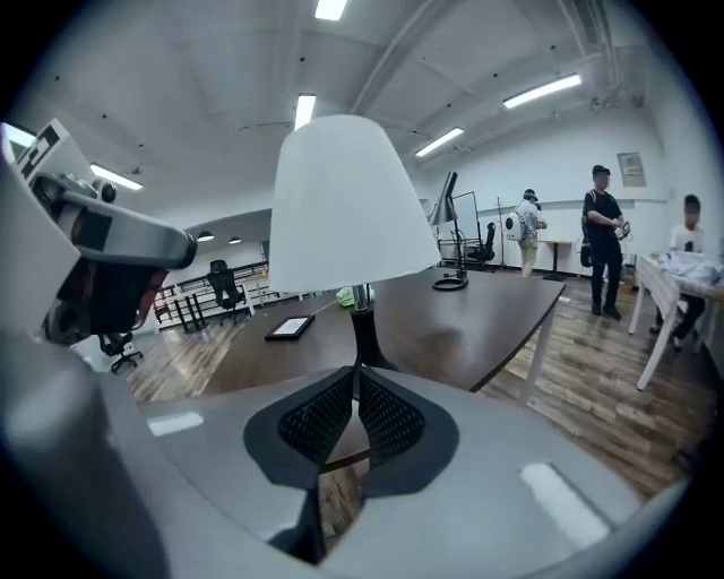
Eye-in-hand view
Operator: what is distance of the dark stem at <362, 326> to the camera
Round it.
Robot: 9 in.
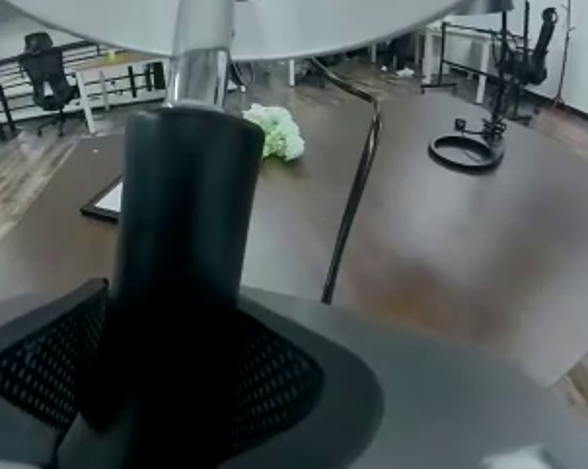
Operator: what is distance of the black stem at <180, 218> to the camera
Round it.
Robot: 3 in.
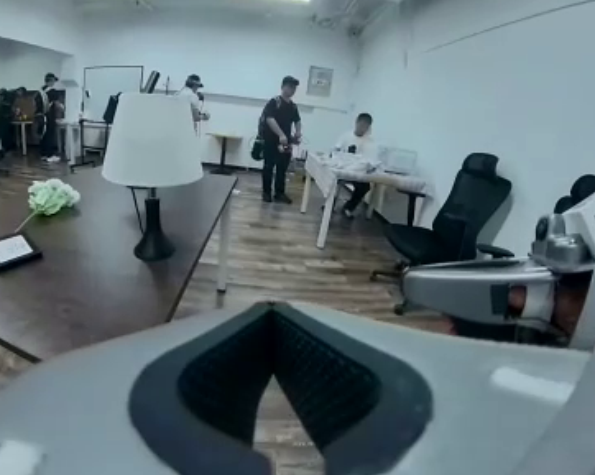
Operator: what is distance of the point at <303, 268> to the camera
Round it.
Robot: 77 in.
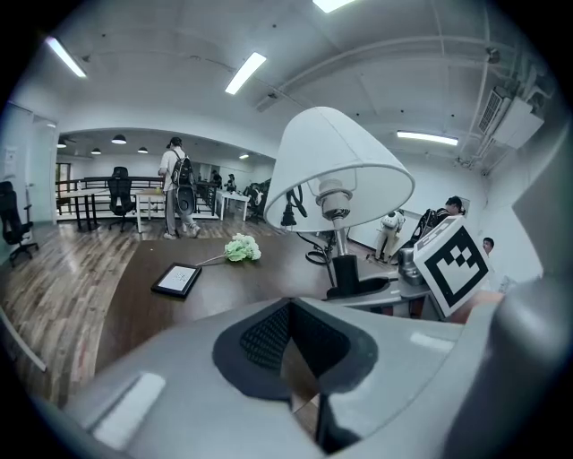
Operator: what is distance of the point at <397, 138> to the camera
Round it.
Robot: 93 in.
